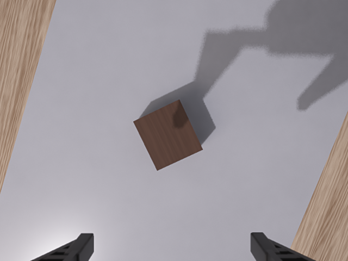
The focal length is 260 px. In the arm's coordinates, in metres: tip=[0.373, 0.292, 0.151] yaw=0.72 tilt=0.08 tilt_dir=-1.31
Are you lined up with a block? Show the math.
Block: at (168, 135)
Where the gripper would land: (175, 186)
Gap right in the image ~ -0.007 m
Gap up in the image ~ 0.053 m
Image right, in the arm's axes = (cos(yaw), sin(yaw)) = (cos(0.72), sin(0.72)) = (0.752, 0.659)
Image up, in the arm's axes = (-sin(yaw), cos(yaw)) = (-0.659, 0.752)
Move = gap right * image right + gap up * image up = -0.007 * (0.752, 0.659) + 0.053 * (-0.659, 0.752) = (-0.040, 0.035) m
New position = tip + move = (0.373, 0.292) + (-0.040, 0.035) = (0.333, 0.327) m
Distance to move = sqrt((-0.040)**2 + 0.035**2) = 0.053 m
Lined up (within 0.02 m)? 0.053 >= 0.02, so no
